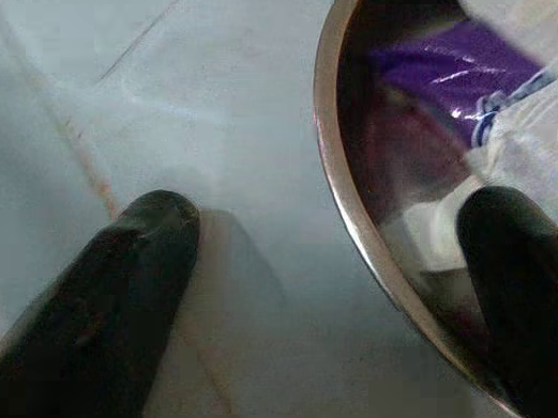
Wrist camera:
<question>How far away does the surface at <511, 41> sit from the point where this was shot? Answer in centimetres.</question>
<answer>around 12.0 centimetres</answer>
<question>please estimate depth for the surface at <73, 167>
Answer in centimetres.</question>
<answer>around 11.2 centimetres</answer>
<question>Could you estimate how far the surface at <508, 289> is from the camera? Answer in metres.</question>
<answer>around 0.079 metres</answer>
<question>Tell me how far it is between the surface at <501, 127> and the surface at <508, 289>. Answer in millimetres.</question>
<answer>around 52 millimetres</answer>
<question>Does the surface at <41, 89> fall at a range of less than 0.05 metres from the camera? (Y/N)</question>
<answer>N</answer>
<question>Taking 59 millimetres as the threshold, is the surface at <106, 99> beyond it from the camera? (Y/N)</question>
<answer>Y</answer>
